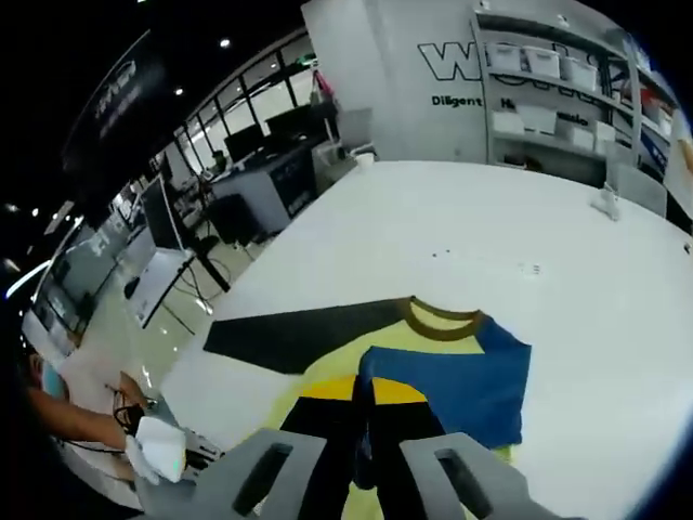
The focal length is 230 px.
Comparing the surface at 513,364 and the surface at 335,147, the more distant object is the surface at 335,147.
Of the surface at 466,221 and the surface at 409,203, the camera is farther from the surface at 409,203.
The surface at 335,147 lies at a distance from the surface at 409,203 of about 186 centimetres.
